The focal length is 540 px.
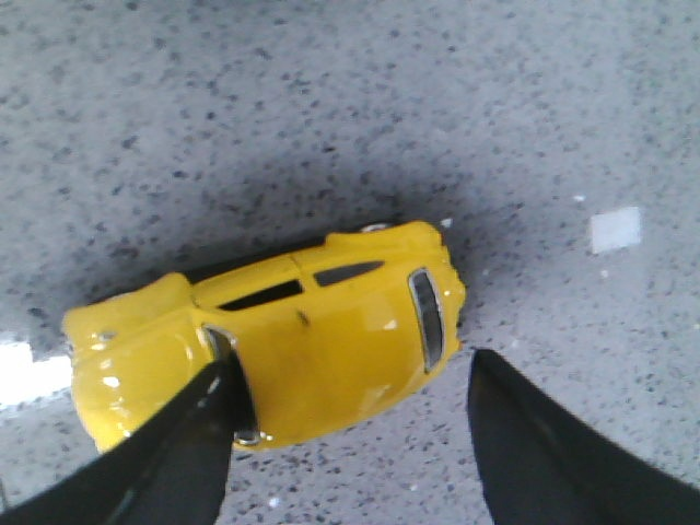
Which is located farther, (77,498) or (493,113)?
(493,113)

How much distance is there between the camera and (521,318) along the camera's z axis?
17.9 cm

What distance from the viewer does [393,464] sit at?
17.3 cm

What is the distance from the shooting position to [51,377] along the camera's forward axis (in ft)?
0.461

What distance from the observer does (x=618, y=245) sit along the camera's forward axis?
0.186 metres

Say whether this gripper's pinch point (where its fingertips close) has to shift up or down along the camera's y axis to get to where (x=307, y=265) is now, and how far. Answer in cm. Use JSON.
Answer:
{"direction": "up", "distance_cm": 2.8}

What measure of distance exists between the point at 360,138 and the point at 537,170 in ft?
0.198

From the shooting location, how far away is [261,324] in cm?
11.4

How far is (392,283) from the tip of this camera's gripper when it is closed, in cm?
2.6

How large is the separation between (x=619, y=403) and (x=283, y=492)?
123mm

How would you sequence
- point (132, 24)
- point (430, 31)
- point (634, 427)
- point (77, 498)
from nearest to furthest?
point (77, 498) < point (132, 24) < point (430, 31) < point (634, 427)

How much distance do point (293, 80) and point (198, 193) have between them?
40 millimetres

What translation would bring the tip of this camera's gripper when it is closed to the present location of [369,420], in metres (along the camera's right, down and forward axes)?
(0.004, 0.021, 0.052)

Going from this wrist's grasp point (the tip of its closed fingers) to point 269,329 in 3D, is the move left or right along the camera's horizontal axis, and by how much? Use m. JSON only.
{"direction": "left", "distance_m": 0.019}

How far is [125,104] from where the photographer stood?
0.137 metres

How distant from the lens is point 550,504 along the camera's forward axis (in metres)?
0.074

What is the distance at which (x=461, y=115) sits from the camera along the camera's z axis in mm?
163

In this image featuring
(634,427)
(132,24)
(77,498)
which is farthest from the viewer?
(634,427)

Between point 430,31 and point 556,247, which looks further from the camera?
point 556,247

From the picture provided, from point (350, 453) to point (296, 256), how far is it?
0.075m

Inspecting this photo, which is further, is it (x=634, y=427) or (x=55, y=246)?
(x=634, y=427)

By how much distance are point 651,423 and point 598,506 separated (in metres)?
0.167

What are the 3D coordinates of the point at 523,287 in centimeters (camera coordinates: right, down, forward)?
(5.8, 1.2, 17.8)

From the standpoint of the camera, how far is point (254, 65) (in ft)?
0.474

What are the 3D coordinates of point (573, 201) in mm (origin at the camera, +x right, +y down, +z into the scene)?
(75, -16, 179)

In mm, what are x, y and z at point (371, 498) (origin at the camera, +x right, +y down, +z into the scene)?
(8, 79, 172)

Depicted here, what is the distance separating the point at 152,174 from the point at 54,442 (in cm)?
7.5
